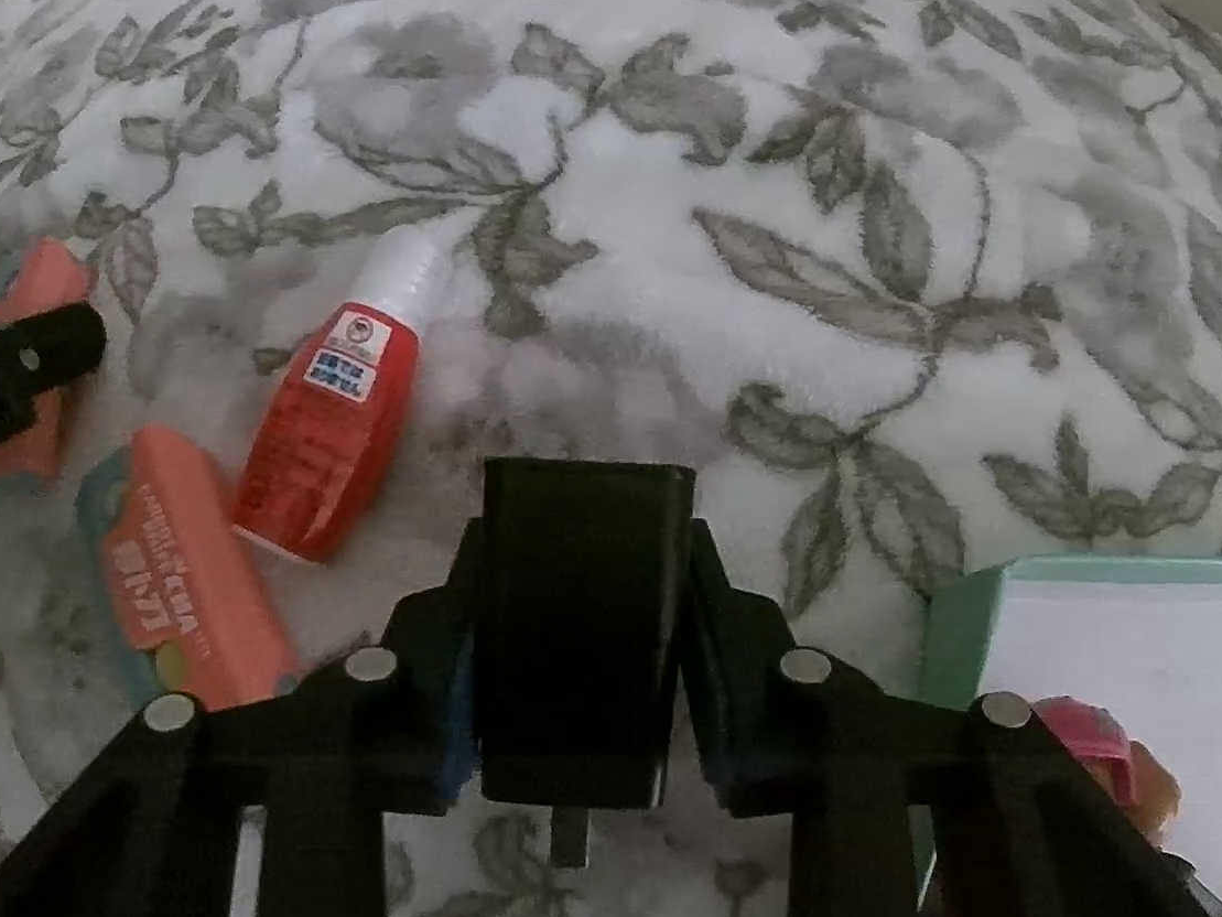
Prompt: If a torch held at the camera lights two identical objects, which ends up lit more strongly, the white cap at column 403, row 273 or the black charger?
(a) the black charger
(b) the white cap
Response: a

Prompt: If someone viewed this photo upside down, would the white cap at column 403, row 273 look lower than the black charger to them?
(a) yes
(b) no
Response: a

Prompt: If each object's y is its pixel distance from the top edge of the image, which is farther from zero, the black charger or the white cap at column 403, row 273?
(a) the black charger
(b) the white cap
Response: a

